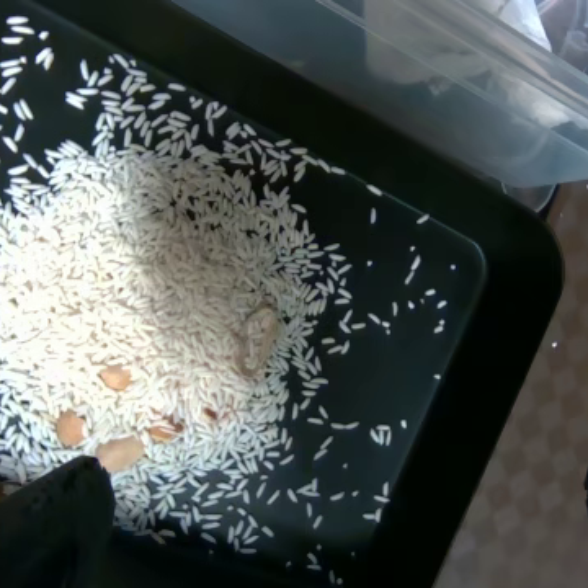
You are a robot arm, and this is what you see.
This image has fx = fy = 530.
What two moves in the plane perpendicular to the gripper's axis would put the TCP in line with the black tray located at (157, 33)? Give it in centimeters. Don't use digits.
left six centimetres, up seven centimetres
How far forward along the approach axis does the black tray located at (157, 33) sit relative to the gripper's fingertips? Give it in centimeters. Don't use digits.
thirteen centimetres
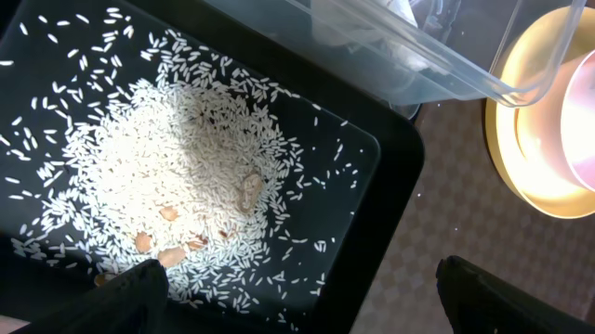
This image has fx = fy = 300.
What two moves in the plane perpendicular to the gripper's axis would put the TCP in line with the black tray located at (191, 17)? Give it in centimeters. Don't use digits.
left seven centimetres, up seven centimetres
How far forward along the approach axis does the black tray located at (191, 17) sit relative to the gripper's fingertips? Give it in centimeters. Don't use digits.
thirteen centimetres
